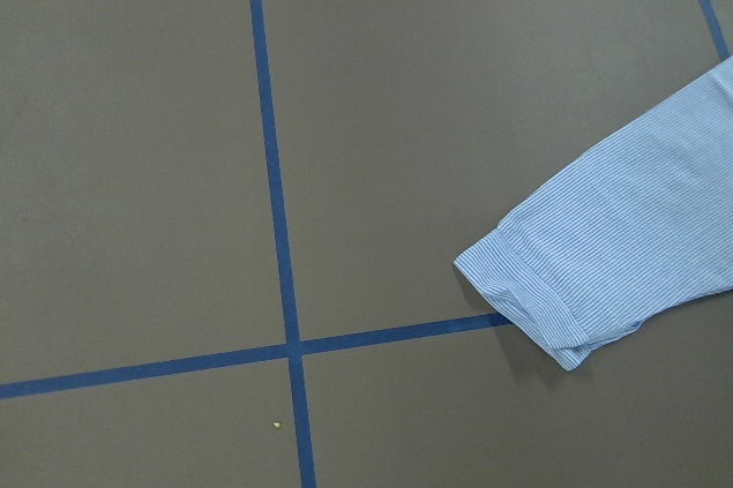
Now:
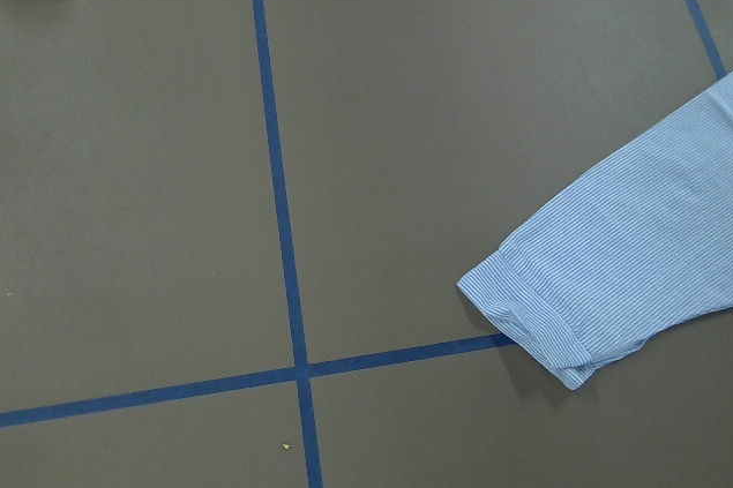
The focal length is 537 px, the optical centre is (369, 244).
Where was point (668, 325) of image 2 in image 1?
[666, 308]
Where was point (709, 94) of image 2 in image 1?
[711, 75]
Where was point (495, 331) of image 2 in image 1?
[492, 311]
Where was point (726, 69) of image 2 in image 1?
[729, 51]
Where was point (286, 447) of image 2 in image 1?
[277, 425]
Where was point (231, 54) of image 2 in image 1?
[223, 18]
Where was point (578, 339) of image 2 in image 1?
[576, 320]
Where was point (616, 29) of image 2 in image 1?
[621, 6]
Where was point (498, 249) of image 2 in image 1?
[496, 228]
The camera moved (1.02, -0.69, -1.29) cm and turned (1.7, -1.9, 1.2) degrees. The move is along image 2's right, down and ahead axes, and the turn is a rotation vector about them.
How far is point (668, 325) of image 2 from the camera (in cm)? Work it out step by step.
Match in image 1: (666, 308)
Lens distortion: small
Without the rotation = (666, 308) rotated by (-1.7, 1.9, -1.2) degrees = (692, 319)
Disparity in x = 692 - 668 = 24 px
Pixels from centre = 692 - 369 = 323 px
Depth = (focal length · move right - pixels from centre · move ahead) / disparity = (537 · 1.02 - 323 · (-1.29)) / 24 = (547.74 - (-416.67)) / 24 = 964.41 / 24 = 40.2 cm
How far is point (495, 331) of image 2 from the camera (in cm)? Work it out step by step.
Match in image 1: (492, 311)
Lens distortion: small
Without the rotation = (492, 311) rotated by (-1.7, 1.9, -1.2) degrees = (513, 325)
Disparity in x = 513 - 495 = 18 px
Pixels from centre = 513 - 369 = 144 px
Depth = (focal length · move right - pixels from centre · move ahead) / disparity = (537 · 1.02 - 144 · (-1.29)) / 18 = (547.74 - (-185.76)) / 18 = 733.5 / 18 = 40.8 cm
